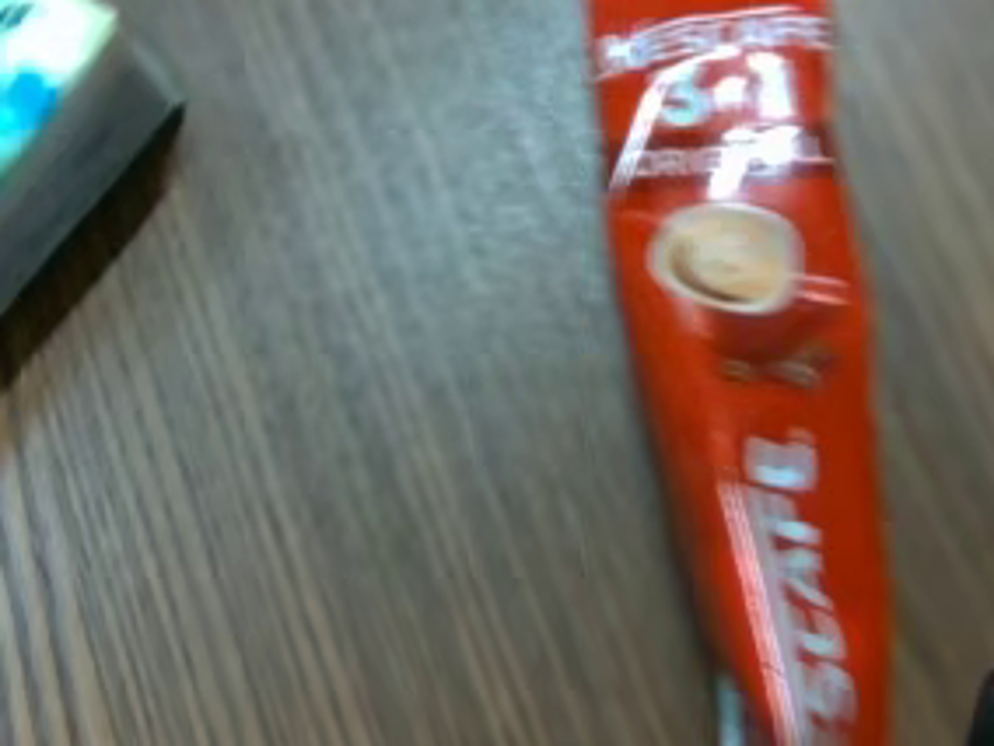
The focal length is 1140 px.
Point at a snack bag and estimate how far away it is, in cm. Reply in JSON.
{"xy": [715, 29], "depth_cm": 15.6}
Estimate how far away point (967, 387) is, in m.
0.144
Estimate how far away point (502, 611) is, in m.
0.145
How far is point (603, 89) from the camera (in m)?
0.159
